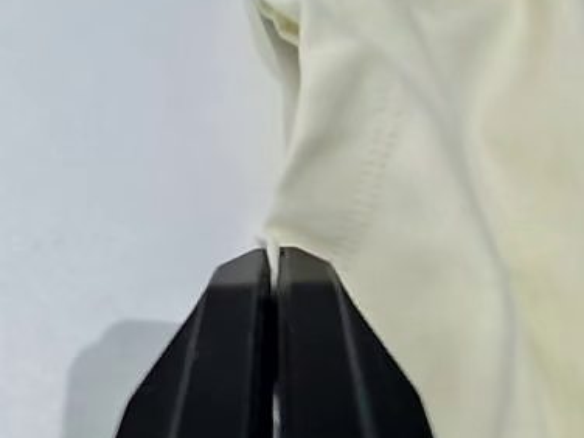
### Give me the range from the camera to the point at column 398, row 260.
10.7 cm

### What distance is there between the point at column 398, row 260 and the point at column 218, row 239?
4.1 cm

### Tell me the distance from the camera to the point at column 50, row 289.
9.5 cm

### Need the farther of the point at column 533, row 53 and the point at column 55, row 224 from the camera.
The point at column 533, row 53

